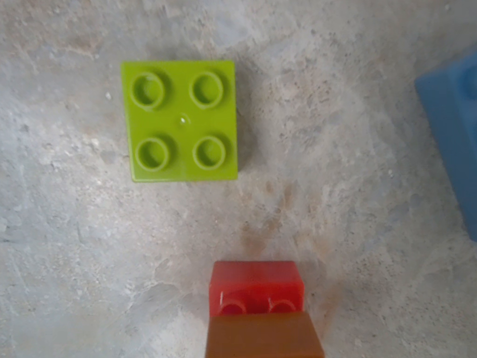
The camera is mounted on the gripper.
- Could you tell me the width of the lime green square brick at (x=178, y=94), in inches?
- about 1.2 inches
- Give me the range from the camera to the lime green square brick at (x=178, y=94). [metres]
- about 0.091 metres
